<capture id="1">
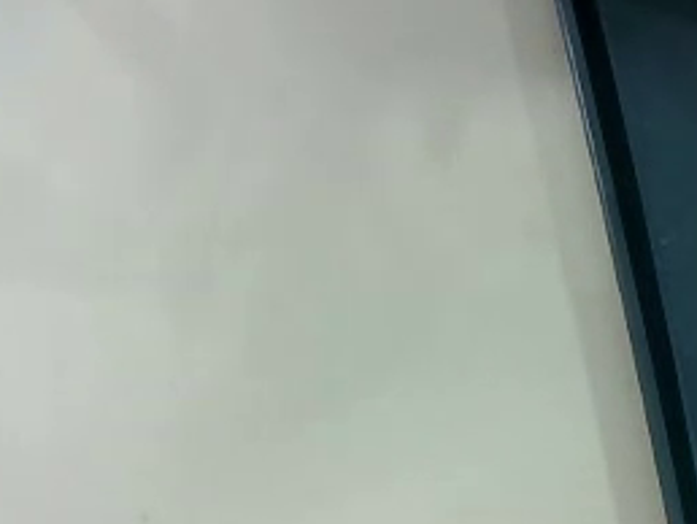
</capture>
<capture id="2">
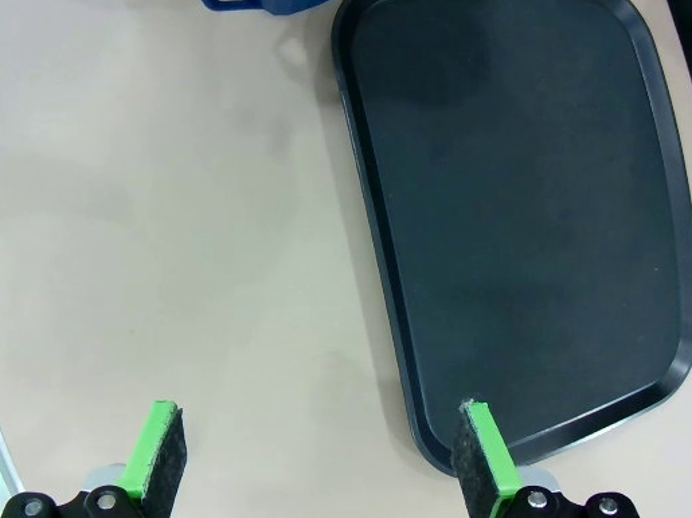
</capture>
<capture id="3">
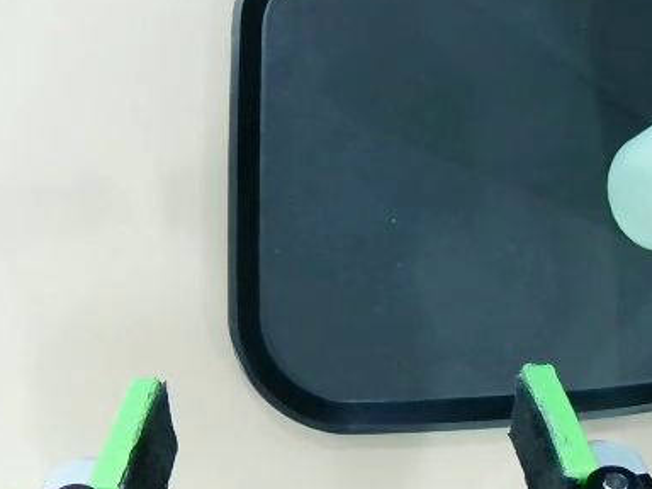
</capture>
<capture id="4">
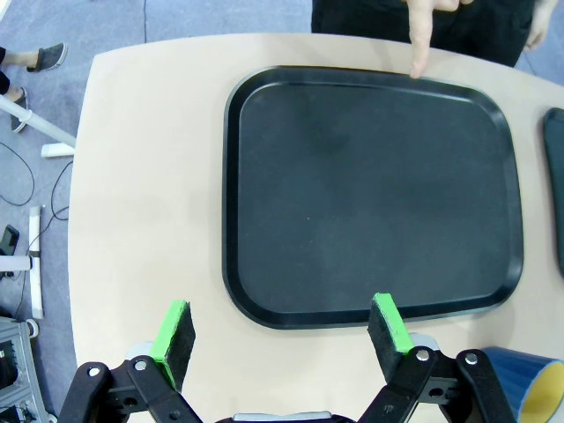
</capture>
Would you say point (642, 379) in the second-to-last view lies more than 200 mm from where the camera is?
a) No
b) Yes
b)
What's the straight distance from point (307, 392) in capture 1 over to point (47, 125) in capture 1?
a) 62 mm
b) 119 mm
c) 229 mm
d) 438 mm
b)
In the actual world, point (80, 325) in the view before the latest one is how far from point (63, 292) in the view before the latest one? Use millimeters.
20 mm
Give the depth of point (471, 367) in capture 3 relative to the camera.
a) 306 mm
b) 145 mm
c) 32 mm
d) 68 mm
a)
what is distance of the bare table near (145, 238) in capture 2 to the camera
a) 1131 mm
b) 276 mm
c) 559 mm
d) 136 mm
b)
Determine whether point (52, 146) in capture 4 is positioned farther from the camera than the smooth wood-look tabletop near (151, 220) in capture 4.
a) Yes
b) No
a)
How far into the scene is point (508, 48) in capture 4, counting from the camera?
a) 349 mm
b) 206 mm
a)
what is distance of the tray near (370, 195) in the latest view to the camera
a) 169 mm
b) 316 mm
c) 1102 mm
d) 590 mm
b)
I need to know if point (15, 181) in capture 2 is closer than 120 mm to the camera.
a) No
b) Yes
a)
